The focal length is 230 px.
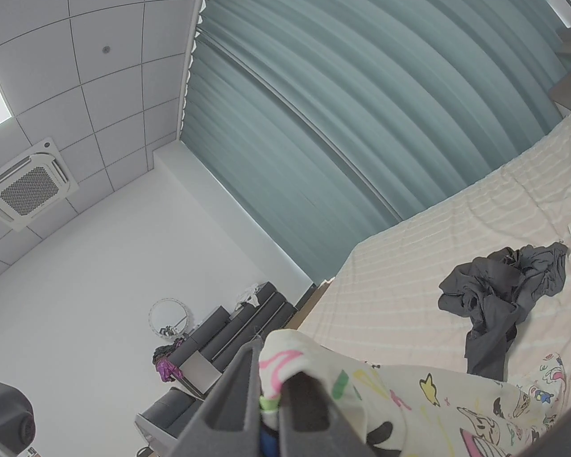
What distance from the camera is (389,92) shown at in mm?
1269

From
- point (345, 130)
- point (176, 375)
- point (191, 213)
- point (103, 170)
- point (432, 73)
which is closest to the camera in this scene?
point (432, 73)

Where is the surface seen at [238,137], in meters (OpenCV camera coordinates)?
(-0.487, -0.976, 2.328)

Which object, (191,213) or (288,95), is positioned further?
(191,213)

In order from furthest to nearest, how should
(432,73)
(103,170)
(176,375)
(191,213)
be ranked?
(191,213)
(103,170)
(176,375)
(432,73)

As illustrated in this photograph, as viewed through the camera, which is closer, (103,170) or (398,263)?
(398,263)

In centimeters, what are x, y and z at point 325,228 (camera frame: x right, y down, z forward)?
(41.8, 0.4, 238.0)

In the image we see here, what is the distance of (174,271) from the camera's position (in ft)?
8.938

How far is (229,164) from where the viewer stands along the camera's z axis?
8.916 feet

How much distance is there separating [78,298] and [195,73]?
118.68 inches

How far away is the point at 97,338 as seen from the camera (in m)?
2.041

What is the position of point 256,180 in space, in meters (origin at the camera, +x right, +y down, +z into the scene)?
(-0.330, -0.549, 2.601)

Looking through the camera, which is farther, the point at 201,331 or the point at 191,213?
the point at 191,213

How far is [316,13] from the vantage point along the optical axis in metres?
1.165

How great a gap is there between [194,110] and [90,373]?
3.446 metres

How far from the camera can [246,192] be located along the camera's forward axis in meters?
2.844

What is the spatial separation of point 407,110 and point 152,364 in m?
3.438

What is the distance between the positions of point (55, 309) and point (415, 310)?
3524mm

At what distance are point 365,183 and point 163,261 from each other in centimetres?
251.2

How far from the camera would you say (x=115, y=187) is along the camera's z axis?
269.8 cm

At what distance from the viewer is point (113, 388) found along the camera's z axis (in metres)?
1.920

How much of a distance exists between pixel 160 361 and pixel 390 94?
303.7cm

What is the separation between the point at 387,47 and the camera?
1097 mm
